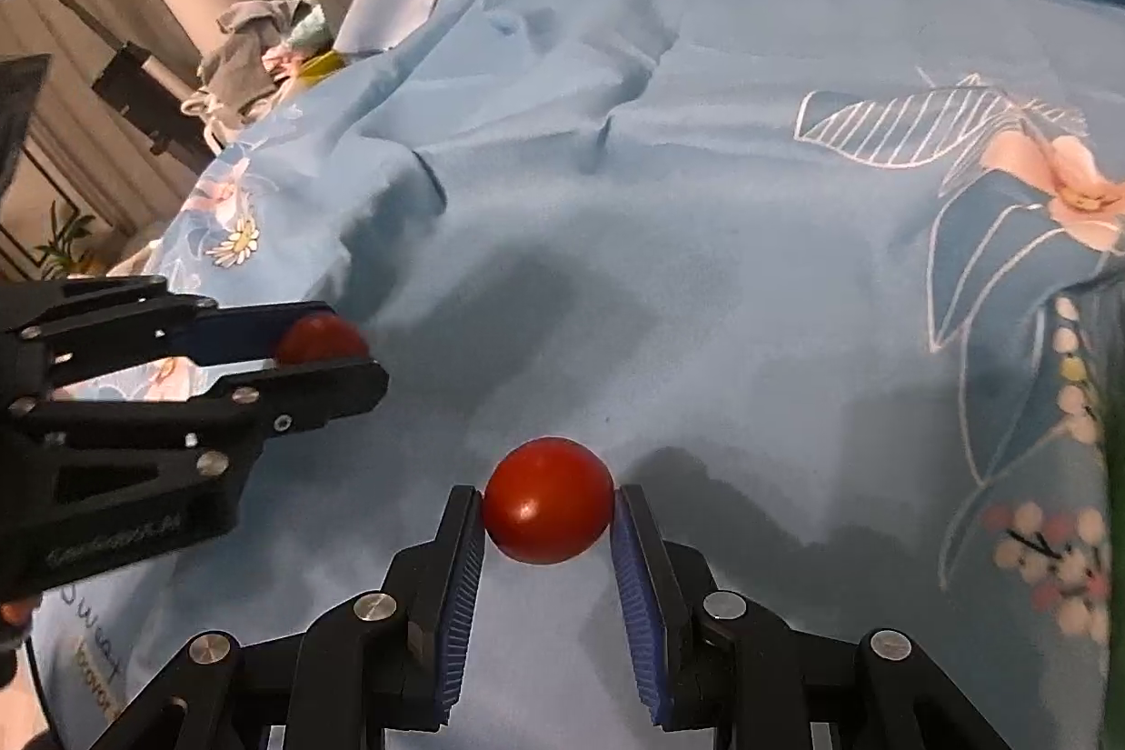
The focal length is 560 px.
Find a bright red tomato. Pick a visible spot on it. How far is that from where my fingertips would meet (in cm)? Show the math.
Where the fingertips would meet: at (551, 511), depth ≈ 12.9 cm
Bright red tomato: at (552, 495), depth ≈ 11.2 cm
Ahead = object depth − fingertip depth = 11.2 − 12.9 = -1.7 cm
Right of the fingertips ≈ 0.0 cm
Down from the fingertips ≈ -0.8 cm
Straight-line distance = √(ahead² + right² + down²) = √((-1.7)² + 0.0² + (-0.8)²) = 1.9 cm
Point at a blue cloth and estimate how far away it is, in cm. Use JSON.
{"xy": [759, 195], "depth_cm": 20.4}
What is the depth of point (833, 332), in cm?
16.6
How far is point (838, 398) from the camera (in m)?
0.153
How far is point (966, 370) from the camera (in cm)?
13.6
